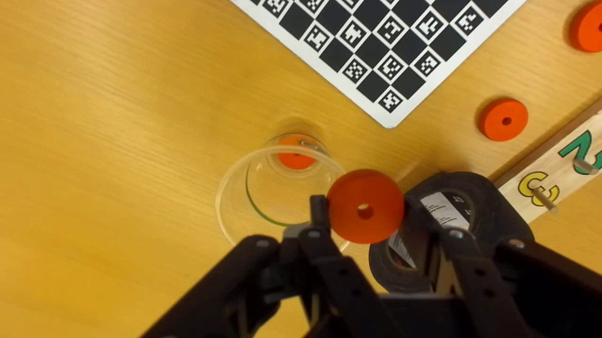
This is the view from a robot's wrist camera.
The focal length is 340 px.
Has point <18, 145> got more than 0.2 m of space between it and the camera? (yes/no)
yes
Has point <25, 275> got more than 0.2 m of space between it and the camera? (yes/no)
yes
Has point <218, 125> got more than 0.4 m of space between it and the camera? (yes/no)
no
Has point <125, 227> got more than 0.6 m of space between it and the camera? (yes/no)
no
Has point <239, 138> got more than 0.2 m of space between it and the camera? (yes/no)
yes
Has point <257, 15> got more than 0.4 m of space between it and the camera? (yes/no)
no
